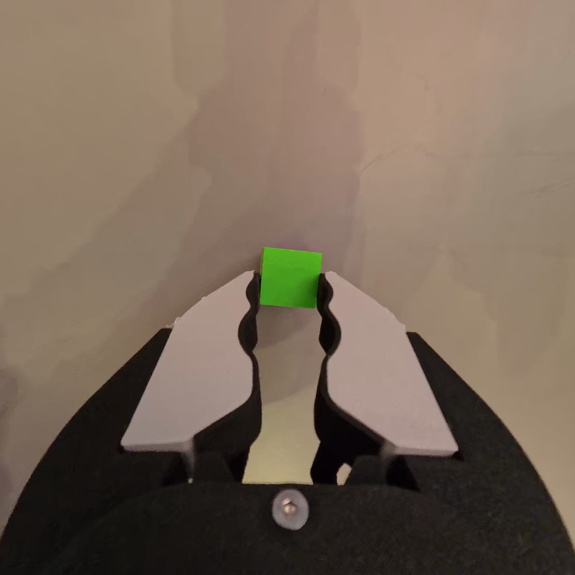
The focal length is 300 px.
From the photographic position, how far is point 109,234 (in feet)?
0.580

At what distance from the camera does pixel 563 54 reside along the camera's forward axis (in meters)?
0.183

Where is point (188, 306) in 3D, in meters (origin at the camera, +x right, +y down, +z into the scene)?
(-0.061, 0.012, 0.186)

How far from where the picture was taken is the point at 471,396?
72mm

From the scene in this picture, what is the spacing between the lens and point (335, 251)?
0.617 ft

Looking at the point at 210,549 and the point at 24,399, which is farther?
the point at 24,399

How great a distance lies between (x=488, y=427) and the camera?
0.065 m

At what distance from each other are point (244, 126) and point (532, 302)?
215mm

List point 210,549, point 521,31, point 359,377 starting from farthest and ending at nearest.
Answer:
point 521,31 → point 359,377 → point 210,549

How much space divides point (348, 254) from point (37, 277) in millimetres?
184

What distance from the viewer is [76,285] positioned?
17.9 cm

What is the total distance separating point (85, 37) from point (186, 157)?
0.075m

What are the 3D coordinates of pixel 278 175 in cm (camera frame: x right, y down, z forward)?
(-0.6, -6.5, 18.0)

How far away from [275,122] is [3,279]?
0.590 ft

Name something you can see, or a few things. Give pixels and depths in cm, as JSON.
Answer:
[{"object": "green cube", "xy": [289, 278], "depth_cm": 14.5}, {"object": "beige table", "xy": [84, 135], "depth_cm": 16.9}]

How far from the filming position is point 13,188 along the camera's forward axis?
170mm

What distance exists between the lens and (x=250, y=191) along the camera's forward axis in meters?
0.180
